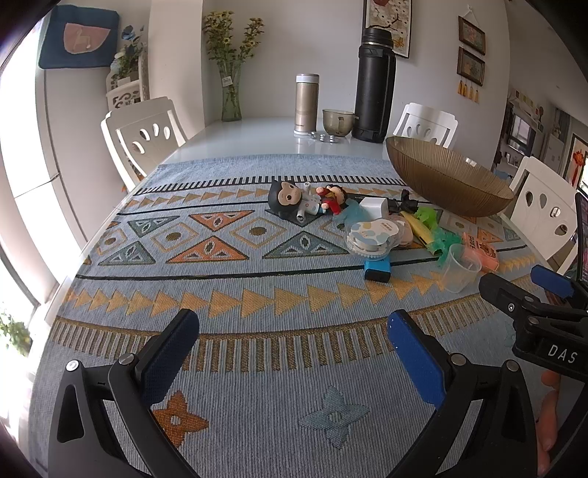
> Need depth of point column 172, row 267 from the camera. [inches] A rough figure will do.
Measured from the camera, point column 172, row 267 is 8 inches away.
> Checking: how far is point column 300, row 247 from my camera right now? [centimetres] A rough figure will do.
The range from the camera to point column 300, row 247 is 22 centimetres.
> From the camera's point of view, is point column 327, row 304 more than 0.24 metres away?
no
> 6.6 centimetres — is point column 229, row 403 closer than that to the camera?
no
